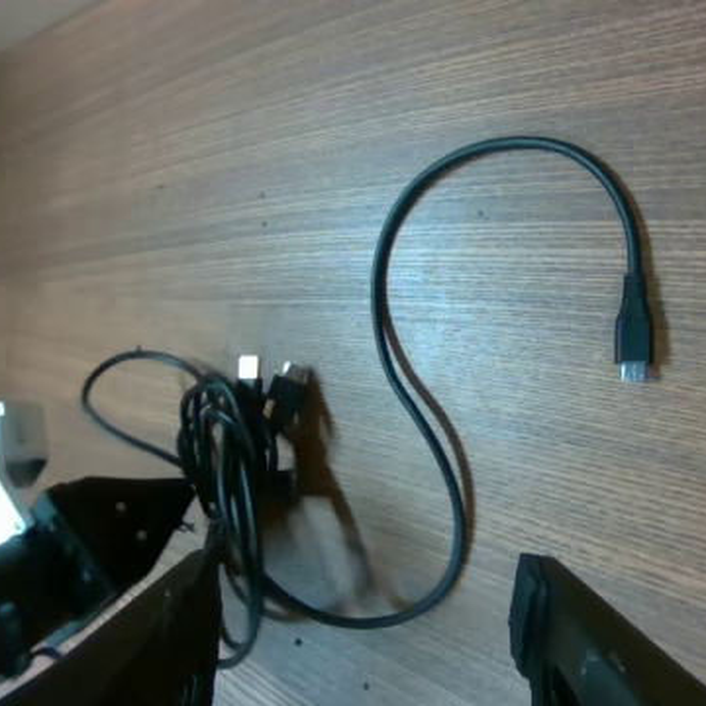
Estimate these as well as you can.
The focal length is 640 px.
What's the distance between the gripper's fingertips and the plug @ (632, 332) (metres)?
Answer: 0.204
